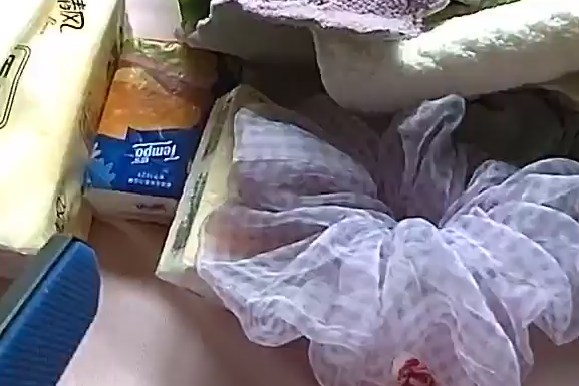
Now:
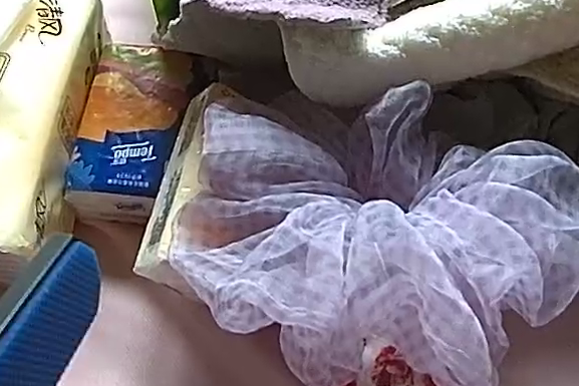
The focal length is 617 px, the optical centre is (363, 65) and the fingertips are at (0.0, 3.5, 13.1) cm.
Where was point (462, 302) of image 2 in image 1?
[494, 323]
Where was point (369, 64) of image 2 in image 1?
[404, 76]
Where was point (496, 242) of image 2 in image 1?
[529, 263]
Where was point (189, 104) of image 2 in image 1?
[214, 105]
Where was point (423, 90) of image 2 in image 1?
[458, 104]
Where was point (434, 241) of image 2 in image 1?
[469, 261]
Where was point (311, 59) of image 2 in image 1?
[345, 69]
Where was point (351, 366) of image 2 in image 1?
[381, 381]
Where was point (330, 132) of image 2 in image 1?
[361, 141]
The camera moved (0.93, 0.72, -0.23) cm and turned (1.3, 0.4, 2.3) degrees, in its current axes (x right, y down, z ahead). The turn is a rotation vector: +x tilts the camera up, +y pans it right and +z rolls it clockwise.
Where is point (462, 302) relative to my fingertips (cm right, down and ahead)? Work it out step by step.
In image 1: (494, 323)
Lens distortion: too large to triangulate
Estimated depth ≈ 12.9 cm
Right of the camera ≈ 2.2 cm
Down from the camera ≈ 5.3 cm
Offset = (right, down, depth) - fingertips = (2.2, 5.3, 12.9) - (0.0, 3.5, 13.1) = (2.2, 1.8, -0.2) cm
Would the fingertips close on that exact spot? maybe
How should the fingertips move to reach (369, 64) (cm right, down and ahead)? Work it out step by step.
In image 1: (404, 76)
Lens distortion: small
With the camera's turn undone = (404, 76) rotated by (-1.3, -0.4, -2.3) degrees = (400, 88)
Disparity in x = 400 - 369 = 31 px
Pixels from centre = 400 - 363 = 37 px
Depth = (focal length · move right - pixels from centre · move ahead) / disparity = (617 · 0.93 - 37 · (-0.23)) / 31 = (573.81 - (-8.51)) / 31 = 582.32 / 31 = 18.8 cm
Right of the camera = (x - centre x) · depth / focal length = (369 - 363) · 18.8 / 617 = 0.2 cm
Down from the camera = (y - centre y) · depth / focal length = (64 - 65) · 18.8 / 617 = 0.0 cm
Offset = (right, down, depth) - fingertips = (0.2, 0.0, 18.8) - (0.0, 3.5, 13.1) = (0.2, -3.5, 5.7) cm
Would the fingertips close on that exact spot? no
